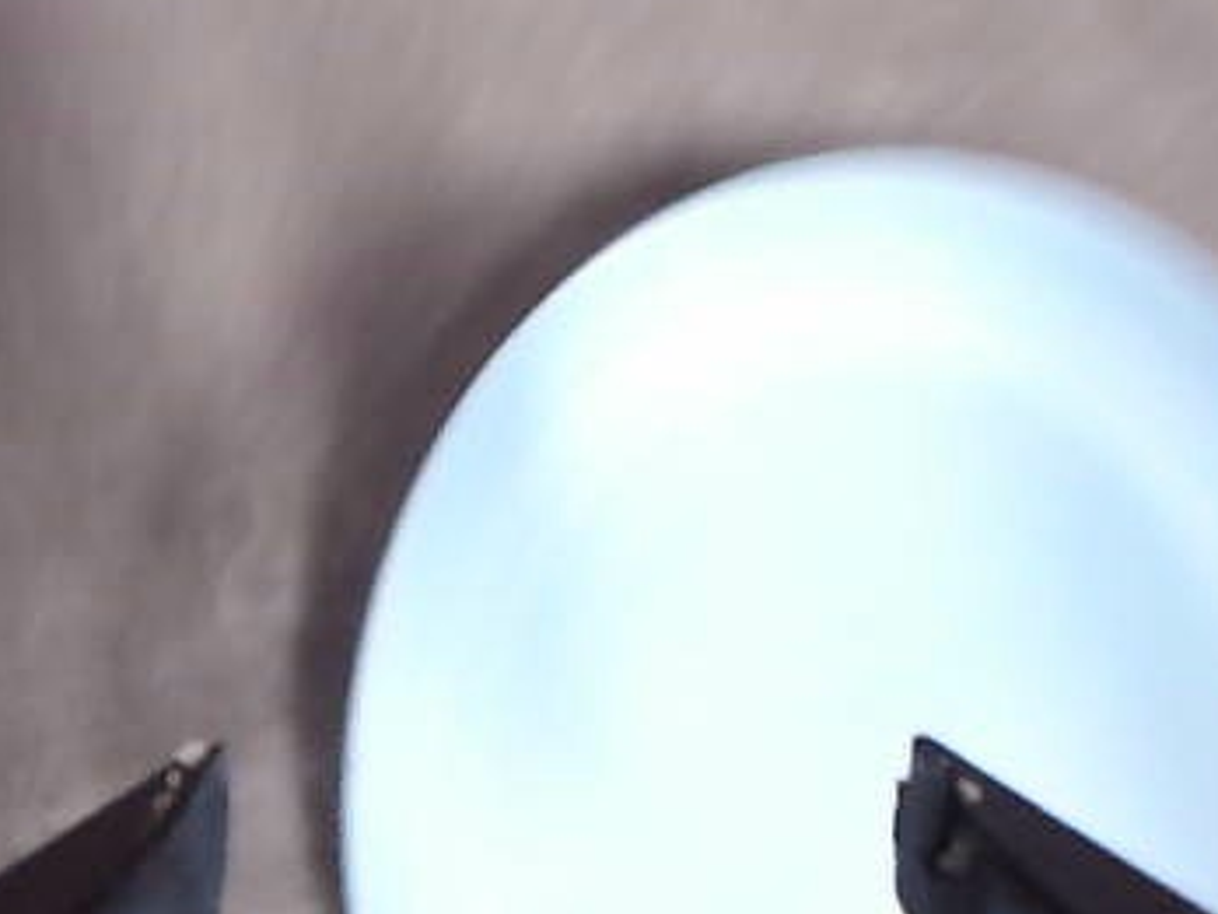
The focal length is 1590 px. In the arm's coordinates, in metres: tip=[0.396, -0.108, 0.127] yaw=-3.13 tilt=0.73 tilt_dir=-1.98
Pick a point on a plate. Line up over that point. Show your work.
Plate: pixel (894, 446)
Where the gripper would land: (335, 864)
Gap right in the image ≈ 0.097 m
Gap up in the image ≈ 0.073 m
Image right, in the arm's axes = (cos(yaw), sin(yaw)) = (cos(-3.13), sin(-3.13)) = (-1.000, -0.012)
Image up, in the arm's axes = (-sin(yaw), cos(yaw)) = (0.012, -1.000)
Move = gap right × image right + gap up × image up = 0.097 × (-1.000, -0.012) + 0.073 × (0.012, -1.000) = (-0.096, -0.074) m
Target = tip + move = (0.396, -0.108) + (-0.096, -0.074) = (0.300, -0.182) m
Length of the move = √((-0.096)² + (-0.074)²) = 0.121 m
Lined up already (within 0.02 m)? 0.121 ≥ 0.02, so no
